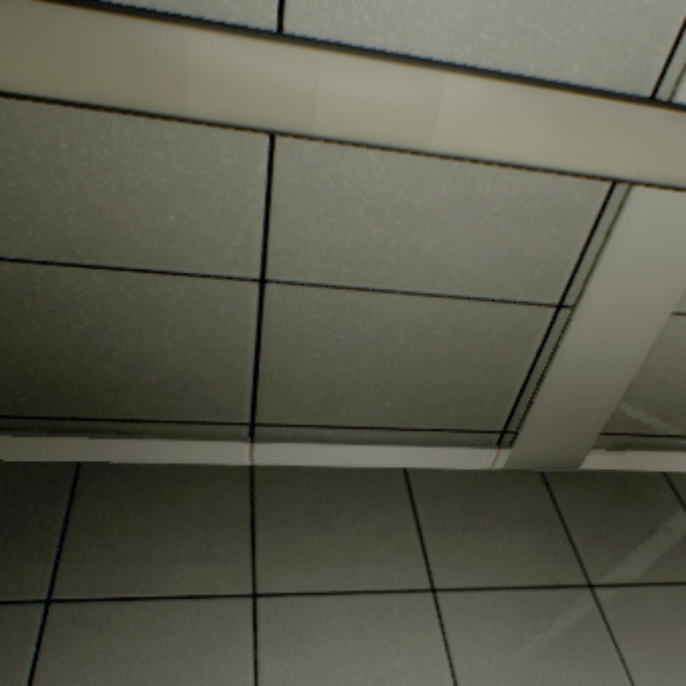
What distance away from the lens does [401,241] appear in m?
1.65

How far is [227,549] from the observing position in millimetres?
1757

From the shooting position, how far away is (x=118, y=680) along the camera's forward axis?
1.42 metres

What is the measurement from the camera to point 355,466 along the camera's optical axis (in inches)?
82.1

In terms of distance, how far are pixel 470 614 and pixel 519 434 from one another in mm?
638

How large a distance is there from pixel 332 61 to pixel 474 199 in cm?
45

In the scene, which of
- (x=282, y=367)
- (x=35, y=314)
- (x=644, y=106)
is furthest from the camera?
(x=282, y=367)

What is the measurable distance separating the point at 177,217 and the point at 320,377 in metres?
0.58

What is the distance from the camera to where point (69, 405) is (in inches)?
72.6

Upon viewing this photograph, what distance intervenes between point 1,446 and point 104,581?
0.53 meters

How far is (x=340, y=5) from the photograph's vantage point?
135cm

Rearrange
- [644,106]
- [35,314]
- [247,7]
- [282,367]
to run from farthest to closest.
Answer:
[282,367] → [35,314] → [644,106] → [247,7]

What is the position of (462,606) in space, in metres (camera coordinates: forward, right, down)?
(1.70, 0.34, 0.74)

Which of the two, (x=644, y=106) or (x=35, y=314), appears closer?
(x=644, y=106)

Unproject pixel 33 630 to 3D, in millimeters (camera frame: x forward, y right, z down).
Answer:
(1496, -739, 691)

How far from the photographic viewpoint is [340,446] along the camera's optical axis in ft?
6.63

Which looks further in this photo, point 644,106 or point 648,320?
point 648,320

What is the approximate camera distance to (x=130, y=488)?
1.89 metres

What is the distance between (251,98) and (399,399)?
0.93m

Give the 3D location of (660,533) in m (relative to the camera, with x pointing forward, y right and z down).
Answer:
(2.03, 1.07, 0.64)

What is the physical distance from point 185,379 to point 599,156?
3.87 feet

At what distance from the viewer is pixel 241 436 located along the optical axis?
1.98m

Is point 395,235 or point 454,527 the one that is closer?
point 395,235
